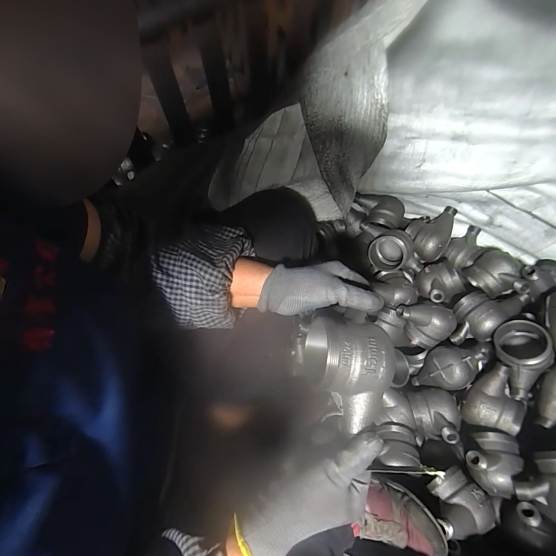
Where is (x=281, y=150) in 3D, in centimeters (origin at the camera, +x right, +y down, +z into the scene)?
(0.5, -18.1, 43.2)

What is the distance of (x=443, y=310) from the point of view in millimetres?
584

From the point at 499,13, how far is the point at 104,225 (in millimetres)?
491

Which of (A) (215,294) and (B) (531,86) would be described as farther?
(B) (531,86)

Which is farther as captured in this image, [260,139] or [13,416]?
[260,139]

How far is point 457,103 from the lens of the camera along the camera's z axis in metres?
0.452

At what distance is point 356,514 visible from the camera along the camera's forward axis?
27.6 cm

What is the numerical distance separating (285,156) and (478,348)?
47.3 centimetres

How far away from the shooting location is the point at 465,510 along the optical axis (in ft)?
1.449

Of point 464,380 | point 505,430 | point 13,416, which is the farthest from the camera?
point 464,380

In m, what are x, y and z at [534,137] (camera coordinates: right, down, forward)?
(0.373, -0.205, 0.442)

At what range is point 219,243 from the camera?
1.128 ft

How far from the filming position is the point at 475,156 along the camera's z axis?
469mm

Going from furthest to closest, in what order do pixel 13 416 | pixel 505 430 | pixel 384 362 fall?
1. pixel 505 430
2. pixel 384 362
3. pixel 13 416

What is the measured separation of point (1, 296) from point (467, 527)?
0.607 m

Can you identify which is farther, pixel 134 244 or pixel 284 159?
pixel 284 159

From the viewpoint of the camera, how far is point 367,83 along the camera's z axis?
0.287 meters

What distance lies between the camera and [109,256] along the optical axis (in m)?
0.289

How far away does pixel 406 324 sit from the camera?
0.616 meters

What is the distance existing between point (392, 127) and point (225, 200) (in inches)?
12.22

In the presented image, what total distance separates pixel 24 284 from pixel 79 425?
9.8 centimetres

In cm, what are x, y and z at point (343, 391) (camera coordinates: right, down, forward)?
(6.6, 11.4, 30.5)

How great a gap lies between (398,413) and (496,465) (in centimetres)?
15.3
